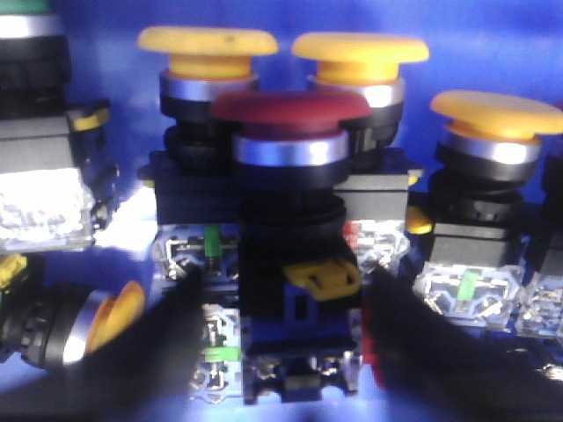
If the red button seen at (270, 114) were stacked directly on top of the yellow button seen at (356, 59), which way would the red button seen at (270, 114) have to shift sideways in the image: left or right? right
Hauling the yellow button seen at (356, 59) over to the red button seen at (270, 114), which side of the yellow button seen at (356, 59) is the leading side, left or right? left
